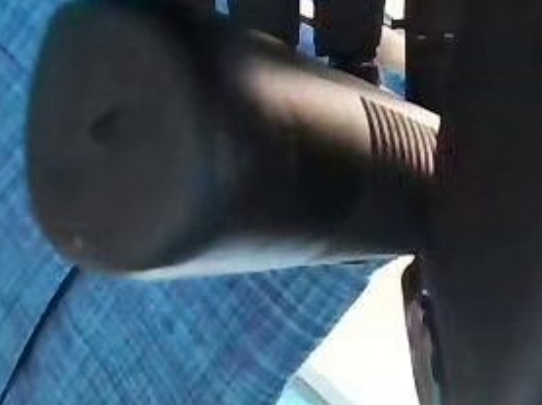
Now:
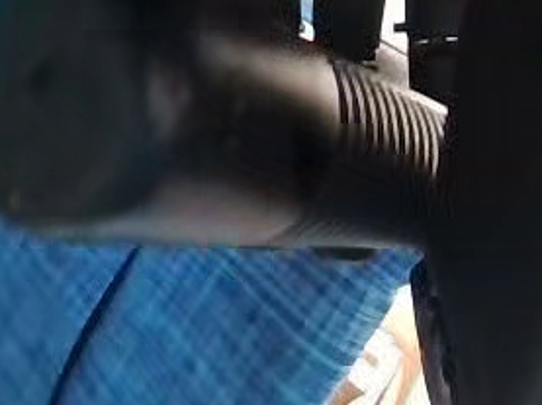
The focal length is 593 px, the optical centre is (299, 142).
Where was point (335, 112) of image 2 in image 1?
moved
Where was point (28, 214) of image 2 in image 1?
on the gripper
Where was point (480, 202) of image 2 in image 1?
on the gripper
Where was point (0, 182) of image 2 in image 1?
on the gripper
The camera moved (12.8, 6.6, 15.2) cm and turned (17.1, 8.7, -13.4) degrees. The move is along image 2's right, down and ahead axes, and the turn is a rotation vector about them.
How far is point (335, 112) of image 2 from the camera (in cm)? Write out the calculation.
Match in image 1: it moved, so can't triangulate
Estimated depth ≈ 8.0 cm
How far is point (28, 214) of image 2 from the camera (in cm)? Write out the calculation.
Match in image 1: it moves with the camera, so can't triangulate
Estimated depth ≈ 6.6 cm
